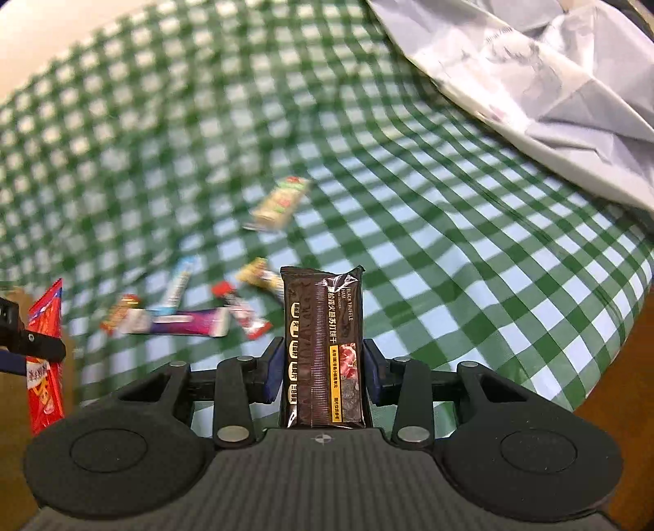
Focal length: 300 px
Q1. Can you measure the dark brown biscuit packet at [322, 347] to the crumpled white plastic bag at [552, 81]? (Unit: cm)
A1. 79.1 centimetres

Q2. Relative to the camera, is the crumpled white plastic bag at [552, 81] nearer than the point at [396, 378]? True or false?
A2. false

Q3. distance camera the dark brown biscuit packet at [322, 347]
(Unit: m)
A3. 0.126 metres

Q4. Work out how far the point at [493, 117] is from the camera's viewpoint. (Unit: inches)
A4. 19.9 inches

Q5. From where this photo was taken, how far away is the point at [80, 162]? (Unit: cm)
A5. 43.5 centimetres

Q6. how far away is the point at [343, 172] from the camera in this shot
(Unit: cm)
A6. 51.1 centimetres

